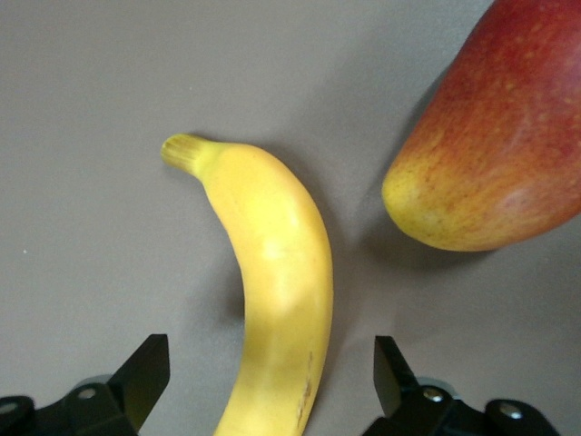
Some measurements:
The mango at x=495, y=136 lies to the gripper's right.
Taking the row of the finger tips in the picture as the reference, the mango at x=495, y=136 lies above it.
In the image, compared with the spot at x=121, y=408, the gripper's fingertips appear higher.
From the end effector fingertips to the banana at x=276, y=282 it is 0.05 m.
